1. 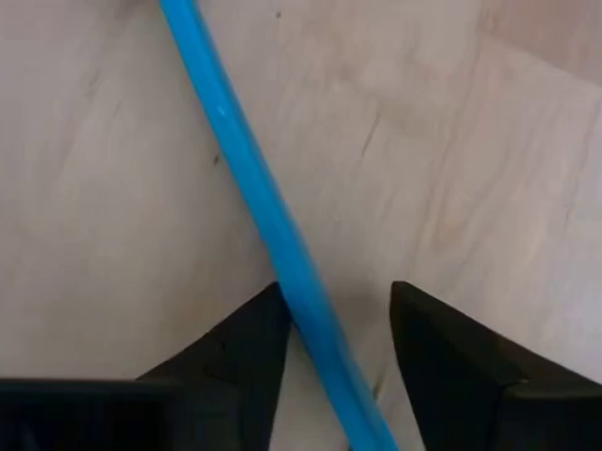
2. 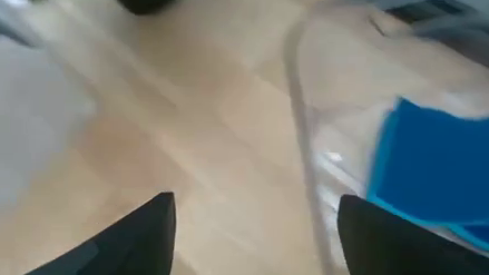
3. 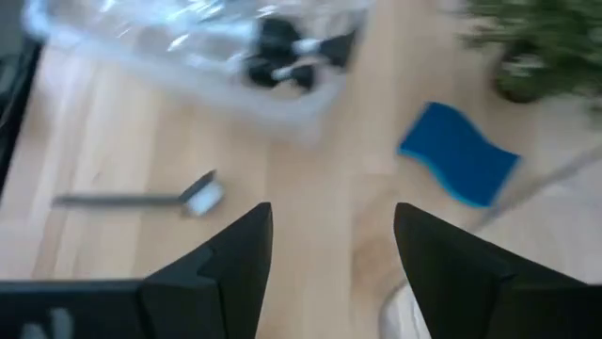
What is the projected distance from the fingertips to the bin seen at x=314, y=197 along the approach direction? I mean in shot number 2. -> Close to 12.1 centimeters.
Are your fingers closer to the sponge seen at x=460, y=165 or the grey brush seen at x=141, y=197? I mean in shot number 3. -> The sponge is nearer.
